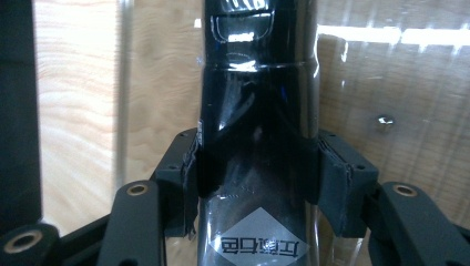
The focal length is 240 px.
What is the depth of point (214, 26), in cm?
7.4
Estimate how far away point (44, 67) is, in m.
0.248
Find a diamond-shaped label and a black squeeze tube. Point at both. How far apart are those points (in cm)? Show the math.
Diamond-shaped label: pixel (258, 243), depth ≈ 7.7 cm
Black squeeze tube: pixel (258, 130), depth ≈ 7.6 cm
Gap across the image ≈ 3.6 cm
Depth gap = 7.7 - 7.6 = 0.1 cm
Straight-line distance = √(gap across the image² + depth gap²) = √(3.6² + 0.1²) = 3.6 cm
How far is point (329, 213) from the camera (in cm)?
8.0
